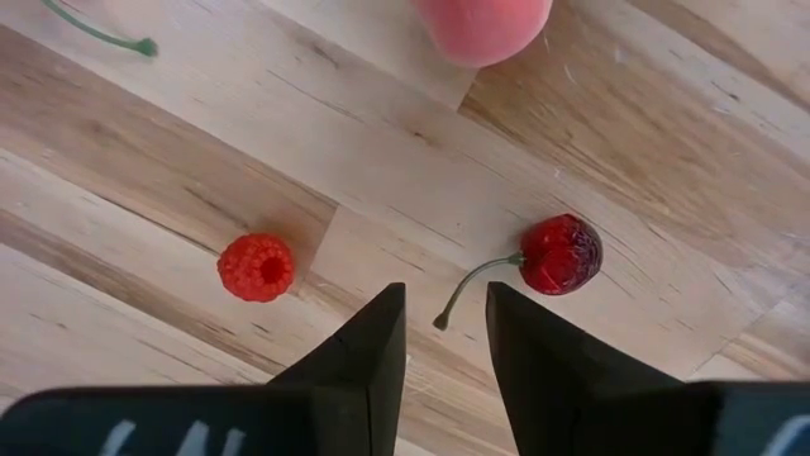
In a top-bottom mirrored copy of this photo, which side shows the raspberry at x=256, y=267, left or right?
Left

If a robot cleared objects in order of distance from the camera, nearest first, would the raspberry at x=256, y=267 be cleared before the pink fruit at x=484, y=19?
No

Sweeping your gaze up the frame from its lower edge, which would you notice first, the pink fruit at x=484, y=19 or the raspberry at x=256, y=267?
The raspberry

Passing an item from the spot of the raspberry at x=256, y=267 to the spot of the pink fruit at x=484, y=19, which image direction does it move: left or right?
Right

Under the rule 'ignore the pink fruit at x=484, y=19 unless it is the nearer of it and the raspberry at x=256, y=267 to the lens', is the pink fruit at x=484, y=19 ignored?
No

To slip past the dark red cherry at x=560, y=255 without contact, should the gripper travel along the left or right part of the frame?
Left

